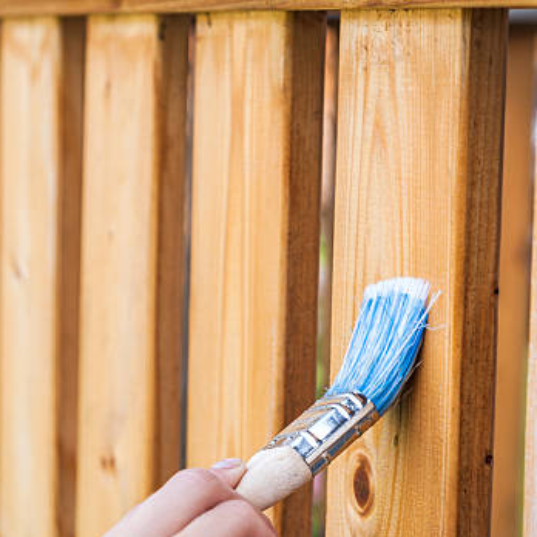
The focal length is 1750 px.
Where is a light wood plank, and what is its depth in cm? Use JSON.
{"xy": [253, 239], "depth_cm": 70.3}
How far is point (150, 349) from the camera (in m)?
0.77
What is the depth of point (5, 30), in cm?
85.3
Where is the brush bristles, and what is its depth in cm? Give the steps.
Location: (385, 341)
Opposite edges: (363, 394), (411, 278)
Apparent size = √((411 - 363)² + (394 - 278)²) = 126 px
True size ≈ 4.5 cm
Depth = focal length × true size / apparent size = 1750 × 4.5 / 126 = 62.5 cm
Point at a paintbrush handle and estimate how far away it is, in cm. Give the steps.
Location: (304, 448)
Opposite edges: (244, 497), (368, 400)
Apparent size = √((368 - 244)² + (497 - 400)²) = 157 px
True size ≈ 5.4 cm
Depth = focal length × true size / apparent size = 1750 × 5.4 / 157 = 60.2 cm
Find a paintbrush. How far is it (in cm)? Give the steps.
Location: (347, 392)
Opposite edges: (258, 506), (428, 284)
Apparent size = √((428 - 258)² + (506 - 284)²) = 280 px
True size ≈ 9.9 cm
Depth = focal length × true size / apparent size = 1750 × 9.9 / 280 = 61.9 cm
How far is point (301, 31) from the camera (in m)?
0.69
